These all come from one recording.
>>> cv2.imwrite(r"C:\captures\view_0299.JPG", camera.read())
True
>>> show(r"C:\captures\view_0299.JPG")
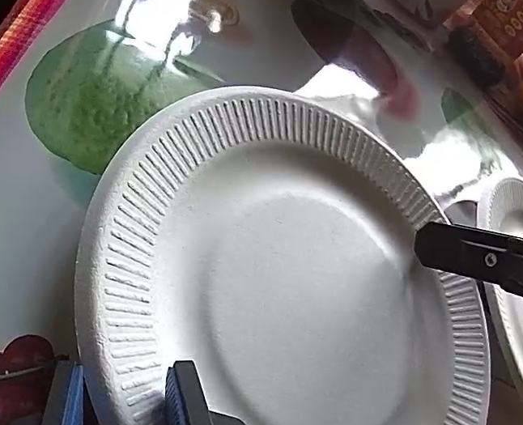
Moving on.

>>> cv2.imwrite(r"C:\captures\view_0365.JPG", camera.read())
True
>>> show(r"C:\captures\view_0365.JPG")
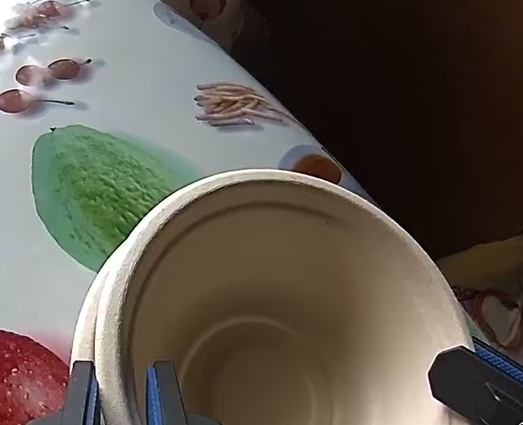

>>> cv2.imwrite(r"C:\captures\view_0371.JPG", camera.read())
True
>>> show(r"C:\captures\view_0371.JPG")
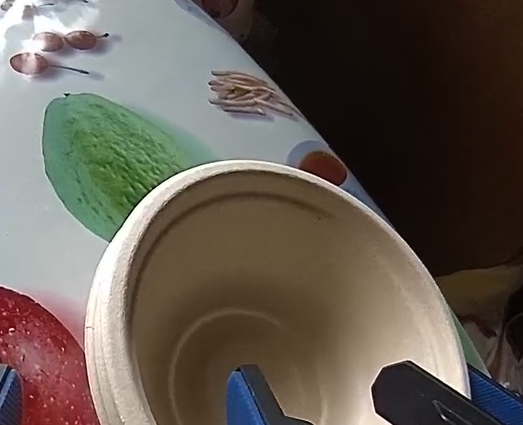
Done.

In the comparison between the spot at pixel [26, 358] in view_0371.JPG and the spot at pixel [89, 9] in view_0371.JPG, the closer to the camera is the spot at pixel [26, 358] in view_0371.JPG.
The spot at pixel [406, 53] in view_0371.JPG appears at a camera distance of 86.7 centimetres.
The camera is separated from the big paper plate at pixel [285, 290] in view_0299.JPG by 16.8 centimetres.
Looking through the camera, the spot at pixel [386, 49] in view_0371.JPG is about 88.6 centimetres away.
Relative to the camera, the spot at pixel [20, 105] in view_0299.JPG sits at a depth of 15.5 centimetres.
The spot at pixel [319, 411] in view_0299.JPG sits 15.4 centimetres from the camera.
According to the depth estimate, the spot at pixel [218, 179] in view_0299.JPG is 16.7 centimetres from the camera.
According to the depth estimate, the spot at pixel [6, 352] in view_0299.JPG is 11.3 centimetres from the camera.
